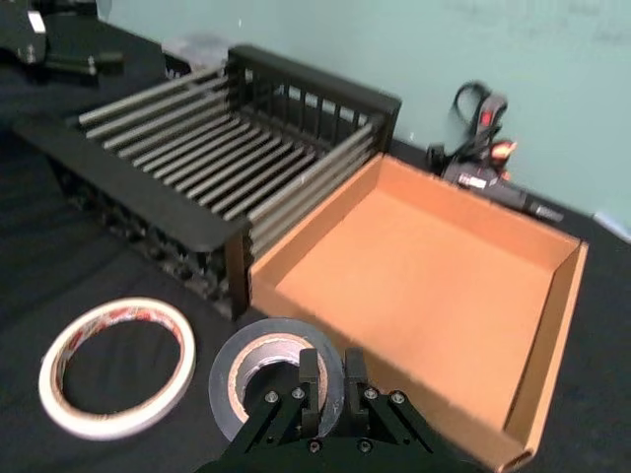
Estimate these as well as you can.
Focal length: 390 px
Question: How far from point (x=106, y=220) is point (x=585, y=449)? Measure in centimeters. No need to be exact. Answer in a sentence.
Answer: As the crow flies, point (x=585, y=449) to point (x=106, y=220) is 39cm.

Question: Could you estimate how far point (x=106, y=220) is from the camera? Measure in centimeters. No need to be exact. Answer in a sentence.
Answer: Looking through the camera, point (x=106, y=220) is about 34cm away.

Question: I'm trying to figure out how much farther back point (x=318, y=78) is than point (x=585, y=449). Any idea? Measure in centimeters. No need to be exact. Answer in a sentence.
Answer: The depth of point (x=318, y=78) exceeds that of point (x=585, y=449) by 16cm.

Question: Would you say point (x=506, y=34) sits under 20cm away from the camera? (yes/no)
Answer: No

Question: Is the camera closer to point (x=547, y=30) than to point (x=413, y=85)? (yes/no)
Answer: Yes

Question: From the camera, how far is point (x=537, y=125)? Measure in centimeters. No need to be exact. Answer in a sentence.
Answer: Point (x=537, y=125) is at a depth of 39cm.

